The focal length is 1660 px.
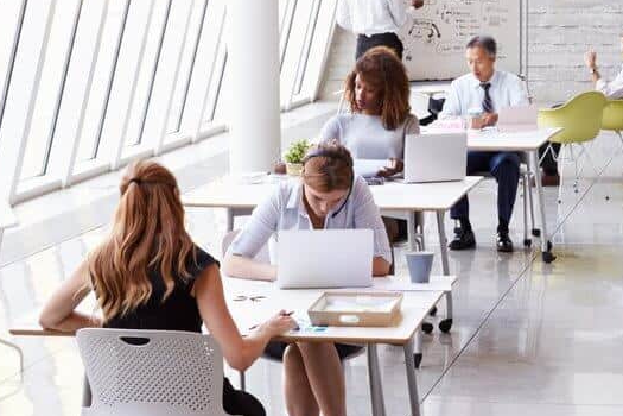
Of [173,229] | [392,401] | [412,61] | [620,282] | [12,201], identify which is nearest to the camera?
[173,229]

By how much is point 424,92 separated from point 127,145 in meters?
2.52

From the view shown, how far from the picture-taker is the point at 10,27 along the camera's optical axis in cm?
1132

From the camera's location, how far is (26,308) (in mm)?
8622

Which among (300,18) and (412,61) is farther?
(300,18)

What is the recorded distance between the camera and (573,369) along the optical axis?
7.06 metres

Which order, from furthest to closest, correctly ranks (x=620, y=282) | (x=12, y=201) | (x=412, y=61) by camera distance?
(x=412, y=61), (x=12, y=201), (x=620, y=282)

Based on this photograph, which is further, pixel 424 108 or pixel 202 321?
pixel 424 108

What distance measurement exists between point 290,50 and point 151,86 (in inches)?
163

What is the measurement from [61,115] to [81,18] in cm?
75

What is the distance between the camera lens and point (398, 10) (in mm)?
13325

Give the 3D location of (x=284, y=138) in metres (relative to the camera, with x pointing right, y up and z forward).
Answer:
(-0.25, 0.65, 15.53)

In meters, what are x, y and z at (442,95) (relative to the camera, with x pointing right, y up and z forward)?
(1.12, 0.96, 14.20)

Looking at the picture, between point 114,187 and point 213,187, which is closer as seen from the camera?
point 213,187

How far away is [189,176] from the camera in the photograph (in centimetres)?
1302

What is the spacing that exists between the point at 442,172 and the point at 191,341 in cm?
363

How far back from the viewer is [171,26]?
47.4 feet

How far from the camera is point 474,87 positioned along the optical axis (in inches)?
400

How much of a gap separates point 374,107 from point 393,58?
0.27 metres

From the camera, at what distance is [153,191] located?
4.52m

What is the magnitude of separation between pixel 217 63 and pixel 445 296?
758 cm

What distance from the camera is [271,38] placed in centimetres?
1052

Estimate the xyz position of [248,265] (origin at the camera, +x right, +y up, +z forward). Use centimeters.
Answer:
(-20, -19, 548)
